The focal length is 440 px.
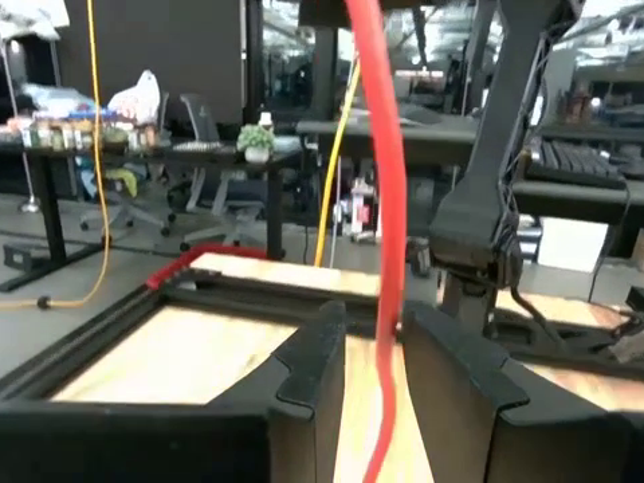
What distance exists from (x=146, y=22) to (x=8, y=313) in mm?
2186

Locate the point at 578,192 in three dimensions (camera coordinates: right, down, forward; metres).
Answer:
(0.437, -0.083, 0.733)

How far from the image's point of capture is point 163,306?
1.764ft

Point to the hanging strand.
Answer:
[392, 269]

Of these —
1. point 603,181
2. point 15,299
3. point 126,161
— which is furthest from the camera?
point 15,299

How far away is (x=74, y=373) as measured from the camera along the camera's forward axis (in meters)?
0.405

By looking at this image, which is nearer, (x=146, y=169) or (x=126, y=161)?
(x=126, y=161)

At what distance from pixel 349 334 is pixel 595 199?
1.687ft

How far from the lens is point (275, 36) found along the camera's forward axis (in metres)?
3.279

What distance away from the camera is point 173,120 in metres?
3.236

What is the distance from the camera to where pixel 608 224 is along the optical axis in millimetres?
739

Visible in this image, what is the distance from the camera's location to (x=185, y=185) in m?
3.271

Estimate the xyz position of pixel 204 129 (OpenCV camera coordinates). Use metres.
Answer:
(-0.659, -0.627, 2.438)

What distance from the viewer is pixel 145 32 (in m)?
3.109

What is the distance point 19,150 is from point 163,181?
4.207ft

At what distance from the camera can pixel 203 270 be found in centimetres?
59.3

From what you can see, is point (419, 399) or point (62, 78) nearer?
point (419, 399)

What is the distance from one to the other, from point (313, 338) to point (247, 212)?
280.8 centimetres
